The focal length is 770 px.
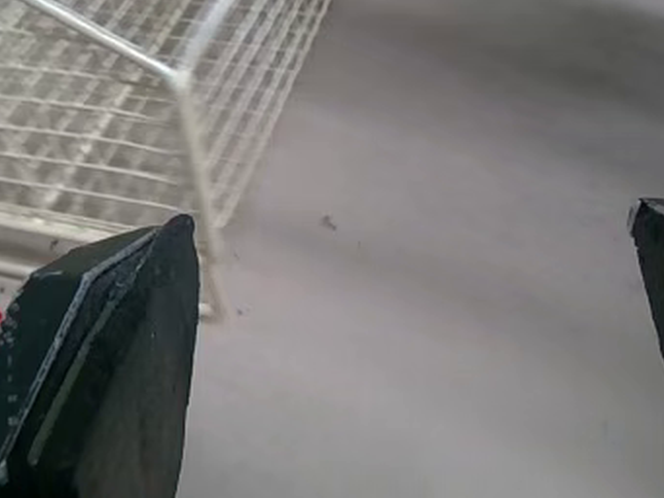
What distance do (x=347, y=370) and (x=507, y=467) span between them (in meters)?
0.056

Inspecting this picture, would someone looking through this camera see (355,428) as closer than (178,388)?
No

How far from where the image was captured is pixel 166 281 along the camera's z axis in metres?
0.087

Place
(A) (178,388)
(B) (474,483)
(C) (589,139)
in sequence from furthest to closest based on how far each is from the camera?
(C) (589,139)
(B) (474,483)
(A) (178,388)

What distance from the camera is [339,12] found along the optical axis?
35.7cm

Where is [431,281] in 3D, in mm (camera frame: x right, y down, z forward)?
(35, 11, 269)

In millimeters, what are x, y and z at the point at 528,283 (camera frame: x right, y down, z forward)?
(69, 11, 269)

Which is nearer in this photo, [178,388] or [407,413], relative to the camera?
[178,388]

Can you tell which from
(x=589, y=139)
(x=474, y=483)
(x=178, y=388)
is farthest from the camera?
(x=589, y=139)

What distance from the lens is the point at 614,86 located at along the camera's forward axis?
33.4 cm

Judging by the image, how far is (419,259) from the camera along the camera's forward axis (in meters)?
0.275

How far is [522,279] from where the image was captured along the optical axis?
27.0cm

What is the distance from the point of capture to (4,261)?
0.268m

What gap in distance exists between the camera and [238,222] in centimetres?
28.2

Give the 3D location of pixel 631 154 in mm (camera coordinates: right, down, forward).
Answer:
(123, -39, 309)

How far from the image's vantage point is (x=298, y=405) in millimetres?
240

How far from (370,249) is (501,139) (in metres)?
0.080

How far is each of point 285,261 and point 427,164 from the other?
73 mm

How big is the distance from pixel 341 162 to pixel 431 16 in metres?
0.105

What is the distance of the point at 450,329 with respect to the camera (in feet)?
0.845

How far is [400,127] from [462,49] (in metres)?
0.060

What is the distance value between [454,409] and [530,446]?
25 millimetres
